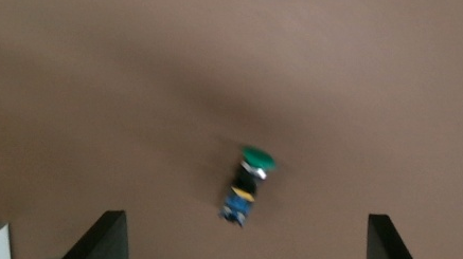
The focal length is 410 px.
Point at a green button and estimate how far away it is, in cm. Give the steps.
Pixel: (246, 185)
Opposite edges: (233, 222), (261, 150)
Apparent size = sqrt((261 - 233)^2 + (222 - 150)^2) = 77 px
True size: about 8.2 cm
Depth = focal length * true size / apparent size = 410 * 8.2 / 77 = 43.7 cm
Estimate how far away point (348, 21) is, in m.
0.454
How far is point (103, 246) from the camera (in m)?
0.128
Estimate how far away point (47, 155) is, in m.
0.462
